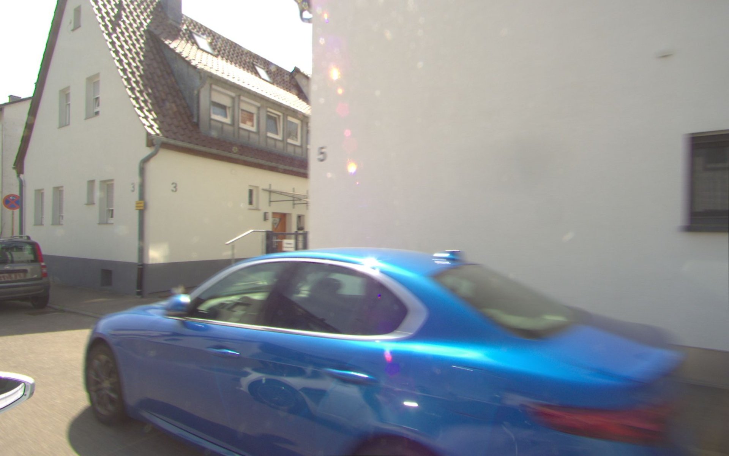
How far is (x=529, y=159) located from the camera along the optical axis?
15.7 feet

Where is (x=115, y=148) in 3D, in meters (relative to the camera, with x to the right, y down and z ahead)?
(-6.73, -2.24, 10.07)

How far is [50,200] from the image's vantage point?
40.5ft

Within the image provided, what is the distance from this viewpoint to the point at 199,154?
9973 mm

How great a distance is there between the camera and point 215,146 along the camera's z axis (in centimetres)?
1039

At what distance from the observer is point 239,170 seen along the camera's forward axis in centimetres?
1138

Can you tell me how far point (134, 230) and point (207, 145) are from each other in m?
2.80

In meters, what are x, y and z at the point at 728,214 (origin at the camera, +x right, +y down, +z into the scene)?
(3.80, -0.21, 3.90)

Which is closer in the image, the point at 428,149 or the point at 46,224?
the point at 428,149

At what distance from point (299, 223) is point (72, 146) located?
7.35m

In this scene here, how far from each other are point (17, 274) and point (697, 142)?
11454 millimetres

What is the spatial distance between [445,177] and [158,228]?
7.44 m

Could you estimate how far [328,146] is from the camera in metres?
6.44

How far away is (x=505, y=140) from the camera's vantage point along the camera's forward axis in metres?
4.94

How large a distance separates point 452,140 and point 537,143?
1.12 m

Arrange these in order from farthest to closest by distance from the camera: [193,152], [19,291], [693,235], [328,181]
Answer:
[193,152] > [19,291] > [328,181] > [693,235]

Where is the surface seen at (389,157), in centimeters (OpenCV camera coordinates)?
(38, -116, 580)

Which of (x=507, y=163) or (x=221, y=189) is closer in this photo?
(x=507, y=163)

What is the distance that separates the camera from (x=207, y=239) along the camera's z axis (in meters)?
10.5

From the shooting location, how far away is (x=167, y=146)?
9.22 m

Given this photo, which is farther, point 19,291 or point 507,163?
point 19,291

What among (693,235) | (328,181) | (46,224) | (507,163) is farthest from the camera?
(46,224)

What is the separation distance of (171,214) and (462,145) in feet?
25.2
